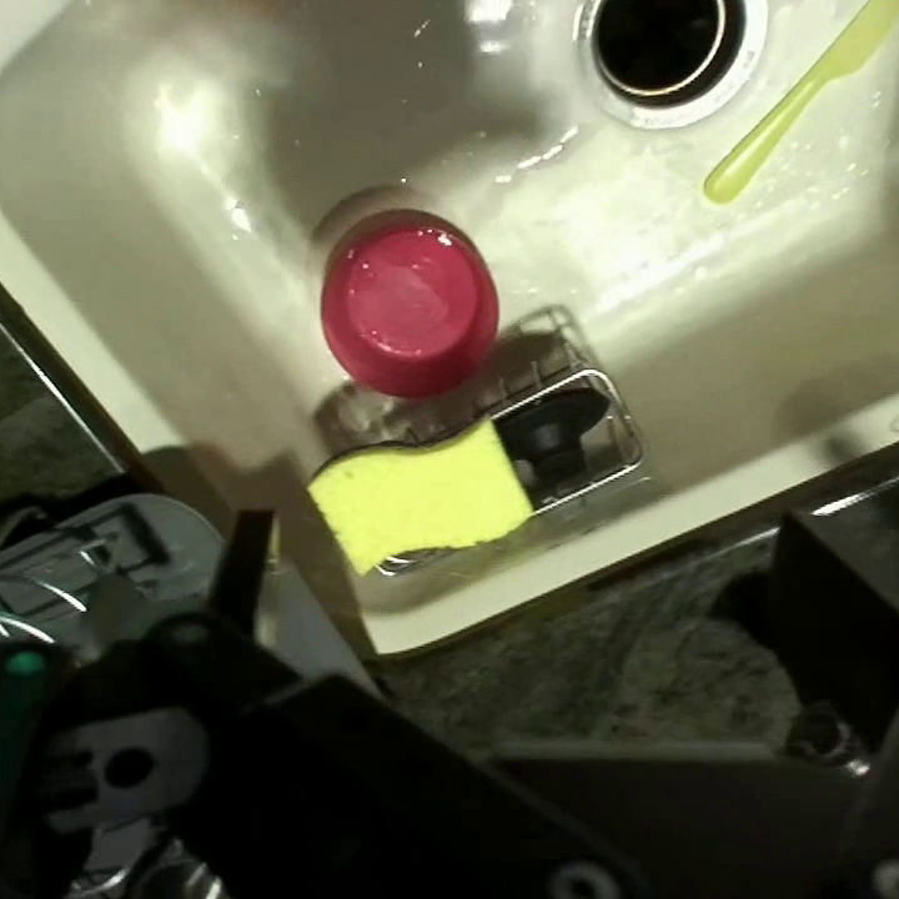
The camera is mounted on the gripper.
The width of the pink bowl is 12.2 centimeters.
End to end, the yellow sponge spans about 11.4 centimeters.
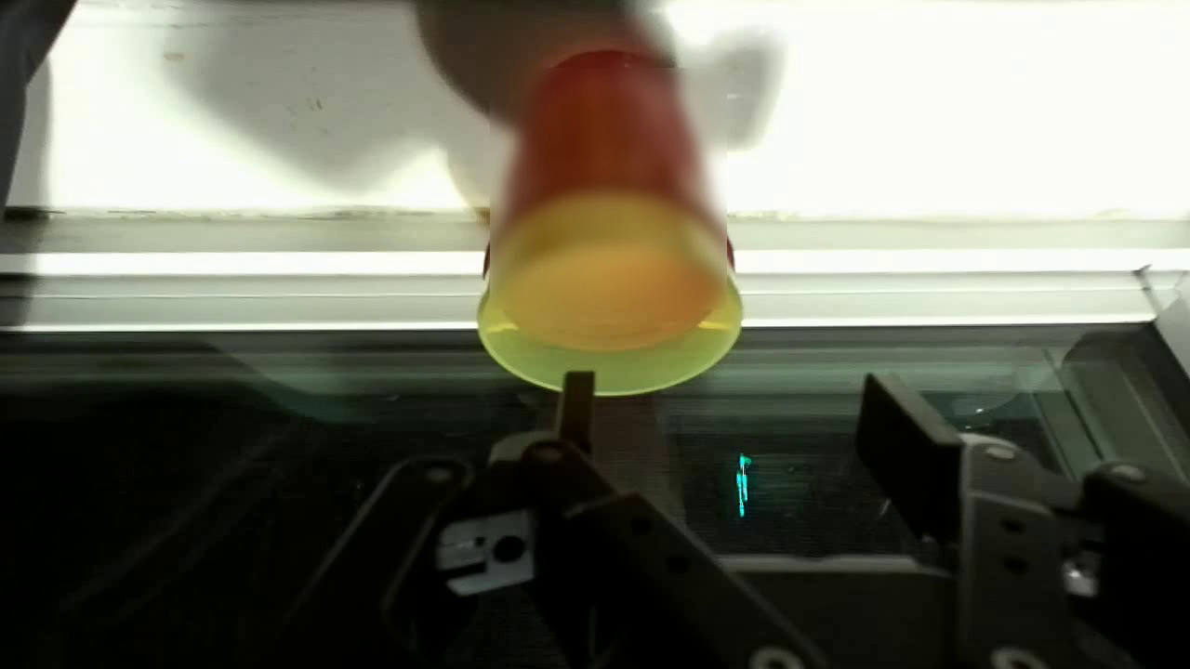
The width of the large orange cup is 6.4 centimeters.
